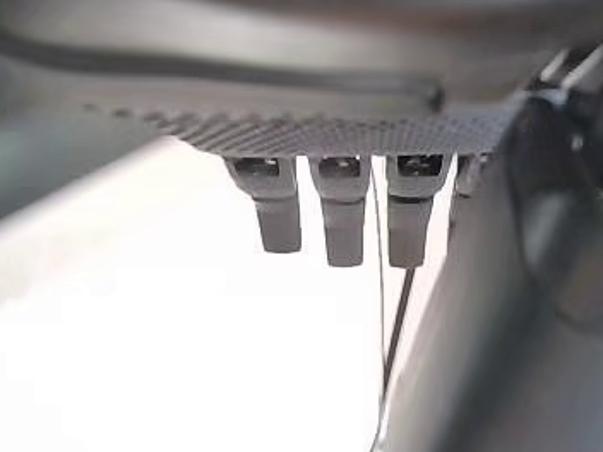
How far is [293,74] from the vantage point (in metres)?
0.06

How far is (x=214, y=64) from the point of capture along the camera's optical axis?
0.204ft

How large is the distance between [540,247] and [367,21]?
0.03m

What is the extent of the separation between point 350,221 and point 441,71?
115 millimetres

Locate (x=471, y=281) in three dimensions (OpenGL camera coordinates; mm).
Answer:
(20, -7, -59)

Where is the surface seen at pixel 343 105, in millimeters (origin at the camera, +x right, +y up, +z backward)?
(6, 15, -67)

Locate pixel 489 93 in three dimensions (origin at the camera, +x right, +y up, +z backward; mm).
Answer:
(22, 16, -61)

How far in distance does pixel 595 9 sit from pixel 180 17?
1.58 inches

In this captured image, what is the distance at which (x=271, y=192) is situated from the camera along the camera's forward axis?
0.491 ft

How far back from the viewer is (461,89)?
6.1 cm

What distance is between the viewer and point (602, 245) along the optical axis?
45 mm

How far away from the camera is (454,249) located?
6.8cm

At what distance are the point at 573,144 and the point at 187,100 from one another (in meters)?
0.05

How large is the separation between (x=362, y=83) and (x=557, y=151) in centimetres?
2.3

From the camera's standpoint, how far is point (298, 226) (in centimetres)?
17.2

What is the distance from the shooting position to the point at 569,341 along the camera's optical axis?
0.158ft

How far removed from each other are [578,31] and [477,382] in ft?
0.12

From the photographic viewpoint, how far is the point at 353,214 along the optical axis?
16.9cm
